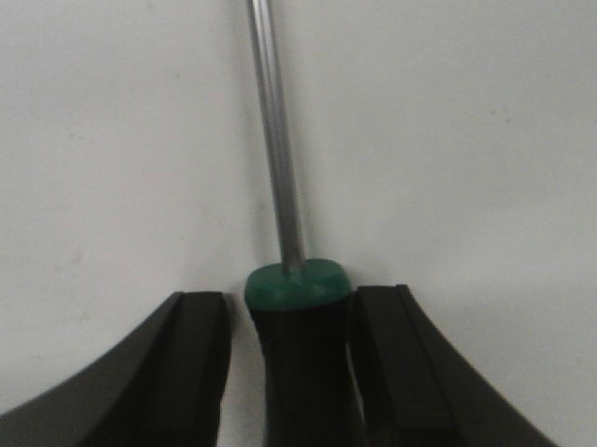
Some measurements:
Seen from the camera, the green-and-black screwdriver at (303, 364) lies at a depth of 11 centimeters.
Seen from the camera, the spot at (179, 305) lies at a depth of 11 centimeters.
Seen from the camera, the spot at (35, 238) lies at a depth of 13 centimeters.
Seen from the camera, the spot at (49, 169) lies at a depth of 12 centimeters.
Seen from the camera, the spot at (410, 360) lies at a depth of 9 centimeters.
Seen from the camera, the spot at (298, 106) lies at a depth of 12 centimeters.
